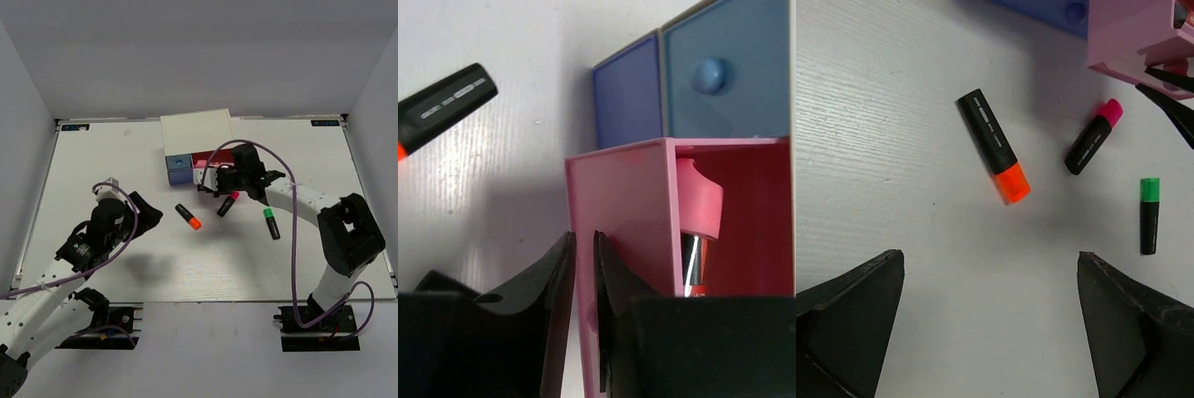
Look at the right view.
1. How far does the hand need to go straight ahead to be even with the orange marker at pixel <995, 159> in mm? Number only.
161
